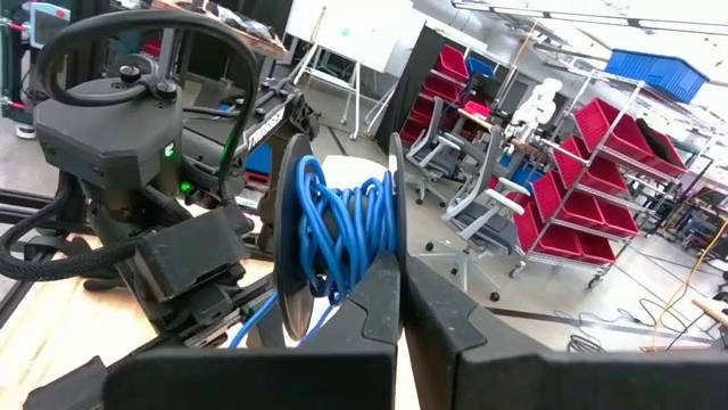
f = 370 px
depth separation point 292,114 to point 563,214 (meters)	2.5
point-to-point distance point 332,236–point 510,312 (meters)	2.8
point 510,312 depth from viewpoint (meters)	2.6
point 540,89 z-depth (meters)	3.2
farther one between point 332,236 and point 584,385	point 332,236
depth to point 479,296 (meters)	2.6
